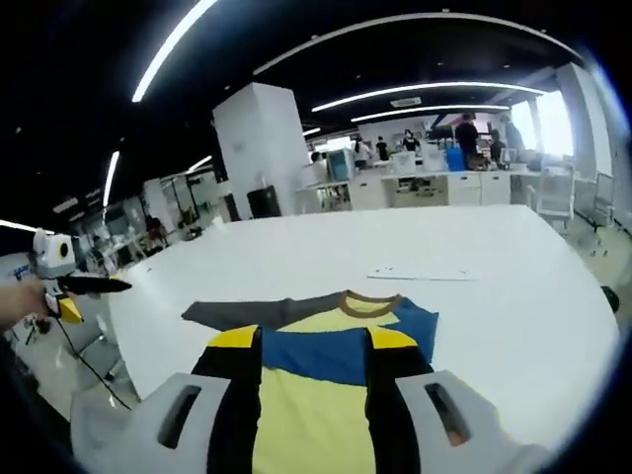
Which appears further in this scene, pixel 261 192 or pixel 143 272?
pixel 261 192

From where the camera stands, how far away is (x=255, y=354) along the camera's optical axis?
0.074 m

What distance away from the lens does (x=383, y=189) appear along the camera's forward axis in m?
2.352

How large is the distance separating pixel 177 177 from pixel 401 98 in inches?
284.87

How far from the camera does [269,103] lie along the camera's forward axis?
8.827 ft

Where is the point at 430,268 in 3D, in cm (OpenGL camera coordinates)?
(30.8, -7.9, -47.8)

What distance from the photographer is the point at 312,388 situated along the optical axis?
0.259 meters

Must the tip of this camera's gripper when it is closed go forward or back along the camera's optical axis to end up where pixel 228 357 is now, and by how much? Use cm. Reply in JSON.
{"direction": "back", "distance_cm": 6.0}

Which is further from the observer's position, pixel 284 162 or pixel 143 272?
pixel 284 162

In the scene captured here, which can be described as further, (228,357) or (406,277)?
(406,277)

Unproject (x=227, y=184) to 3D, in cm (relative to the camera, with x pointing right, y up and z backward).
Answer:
(-148.9, 95.0, -342.5)

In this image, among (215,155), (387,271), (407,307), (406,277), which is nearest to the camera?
(407,307)

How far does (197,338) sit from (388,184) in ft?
9.073

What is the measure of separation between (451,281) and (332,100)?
5.149 metres

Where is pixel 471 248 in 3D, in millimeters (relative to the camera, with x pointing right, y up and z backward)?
(476, -32, -489)

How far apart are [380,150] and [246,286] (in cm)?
626.3

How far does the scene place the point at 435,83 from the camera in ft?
10.061

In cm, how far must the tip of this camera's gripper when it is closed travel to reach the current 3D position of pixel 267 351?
28.6

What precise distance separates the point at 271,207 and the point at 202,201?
12.999 ft

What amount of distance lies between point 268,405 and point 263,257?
2.012 feet

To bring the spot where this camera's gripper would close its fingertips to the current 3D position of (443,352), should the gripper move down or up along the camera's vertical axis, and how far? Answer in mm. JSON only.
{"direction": "down", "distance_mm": 131}

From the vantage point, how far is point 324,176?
9.041ft

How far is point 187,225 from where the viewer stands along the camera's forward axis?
18.591ft

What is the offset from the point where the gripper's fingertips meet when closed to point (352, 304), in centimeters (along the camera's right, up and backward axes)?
(7.6, -9.0, -30.4)

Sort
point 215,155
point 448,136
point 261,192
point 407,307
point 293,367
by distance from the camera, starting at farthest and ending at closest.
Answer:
point 448,136, point 215,155, point 261,192, point 407,307, point 293,367

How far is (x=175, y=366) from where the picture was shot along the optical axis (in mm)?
324

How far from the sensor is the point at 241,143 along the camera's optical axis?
9.563 feet
